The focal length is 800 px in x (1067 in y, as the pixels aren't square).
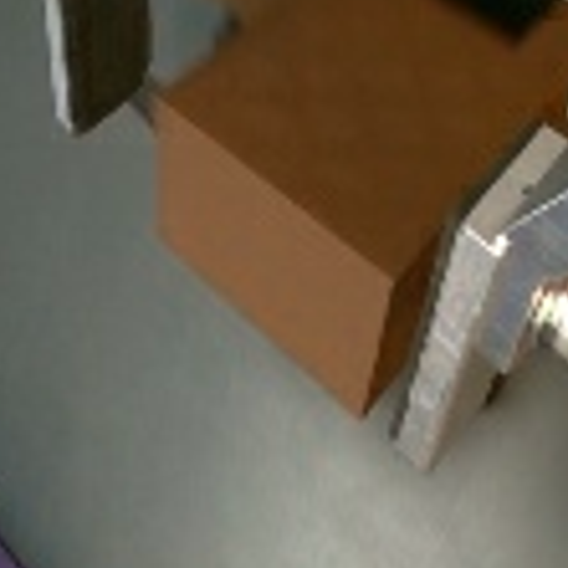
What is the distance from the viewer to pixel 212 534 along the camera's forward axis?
24.7 cm

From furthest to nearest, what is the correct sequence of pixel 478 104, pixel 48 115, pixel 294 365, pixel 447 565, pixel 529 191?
pixel 48 115 → pixel 294 365 → pixel 447 565 → pixel 478 104 → pixel 529 191

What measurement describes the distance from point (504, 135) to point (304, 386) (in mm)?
94

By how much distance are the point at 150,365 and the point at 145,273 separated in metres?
0.024

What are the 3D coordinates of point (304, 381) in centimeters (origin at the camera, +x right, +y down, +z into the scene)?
(0.6, 2.3, 24.7)

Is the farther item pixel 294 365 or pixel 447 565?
pixel 294 365

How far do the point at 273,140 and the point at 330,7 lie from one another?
4.2 centimetres

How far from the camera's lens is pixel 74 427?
26.9 centimetres

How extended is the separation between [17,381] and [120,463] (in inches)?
1.92

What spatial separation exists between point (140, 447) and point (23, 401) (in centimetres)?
5.0

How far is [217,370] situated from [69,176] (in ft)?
0.268

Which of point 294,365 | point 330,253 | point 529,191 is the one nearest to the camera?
point 529,191

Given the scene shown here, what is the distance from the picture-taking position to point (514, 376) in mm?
230

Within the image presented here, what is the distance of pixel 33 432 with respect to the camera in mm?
273

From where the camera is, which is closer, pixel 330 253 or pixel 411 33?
pixel 330 253

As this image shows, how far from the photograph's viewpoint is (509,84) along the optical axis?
187 millimetres

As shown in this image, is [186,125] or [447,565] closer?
[186,125]

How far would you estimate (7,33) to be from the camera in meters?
0.309

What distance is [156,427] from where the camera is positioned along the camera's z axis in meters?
0.259

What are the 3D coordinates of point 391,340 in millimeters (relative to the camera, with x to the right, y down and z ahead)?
(21, 9, 162)

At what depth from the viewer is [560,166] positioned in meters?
0.111

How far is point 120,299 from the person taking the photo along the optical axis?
27.2 cm

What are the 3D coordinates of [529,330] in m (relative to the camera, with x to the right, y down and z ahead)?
(0.035, 0.005, 0.120)
